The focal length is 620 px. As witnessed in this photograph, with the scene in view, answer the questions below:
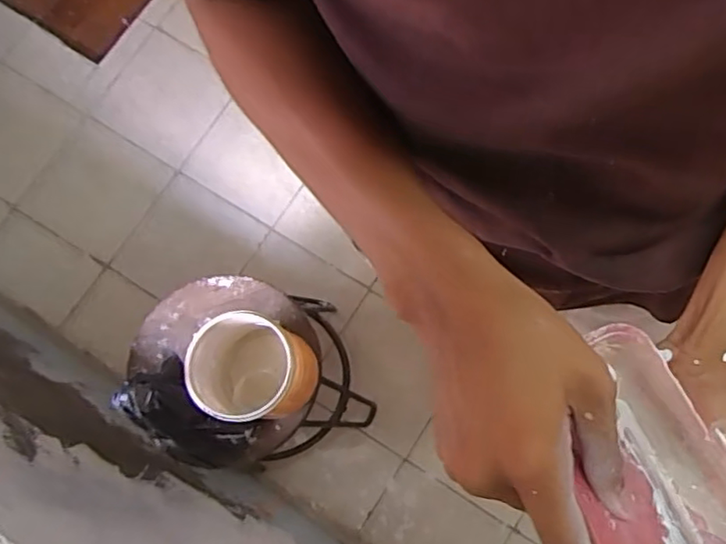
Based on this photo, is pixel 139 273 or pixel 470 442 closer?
pixel 470 442

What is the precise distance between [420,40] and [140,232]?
1509mm

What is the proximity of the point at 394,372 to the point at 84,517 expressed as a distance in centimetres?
74.0

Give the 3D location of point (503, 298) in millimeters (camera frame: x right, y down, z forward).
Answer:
(65, 13, 269)

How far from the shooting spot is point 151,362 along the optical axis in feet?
3.703

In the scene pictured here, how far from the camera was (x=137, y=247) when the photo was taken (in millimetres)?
1697

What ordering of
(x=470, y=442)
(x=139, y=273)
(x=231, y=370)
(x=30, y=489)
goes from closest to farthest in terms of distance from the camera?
1. (x=470, y=442)
2. (x=30, y=489)
3. (x=231, y=370)
4. (x=139, y=273)

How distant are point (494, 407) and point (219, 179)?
5.187ft

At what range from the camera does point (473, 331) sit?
0.264 m

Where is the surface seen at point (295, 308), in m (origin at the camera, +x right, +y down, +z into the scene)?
(-0.105, 0.070, 1.109)

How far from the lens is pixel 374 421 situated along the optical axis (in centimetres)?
144.7

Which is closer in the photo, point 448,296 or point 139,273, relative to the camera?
point 448,296

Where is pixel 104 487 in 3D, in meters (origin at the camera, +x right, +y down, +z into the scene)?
(-0.377, 0.333, 1.001)

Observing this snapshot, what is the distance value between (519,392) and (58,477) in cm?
90.6

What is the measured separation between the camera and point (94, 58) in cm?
192.3

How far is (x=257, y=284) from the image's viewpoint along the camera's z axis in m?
1.131

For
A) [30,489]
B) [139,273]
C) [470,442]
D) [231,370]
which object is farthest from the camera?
[139,273]

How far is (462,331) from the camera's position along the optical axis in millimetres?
265

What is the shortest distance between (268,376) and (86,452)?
0.362 metres

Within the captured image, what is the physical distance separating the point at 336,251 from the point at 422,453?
530mm

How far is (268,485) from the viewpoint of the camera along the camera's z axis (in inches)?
55.61

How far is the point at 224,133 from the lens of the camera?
1.777 metres

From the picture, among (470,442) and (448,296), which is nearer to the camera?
(470,442)
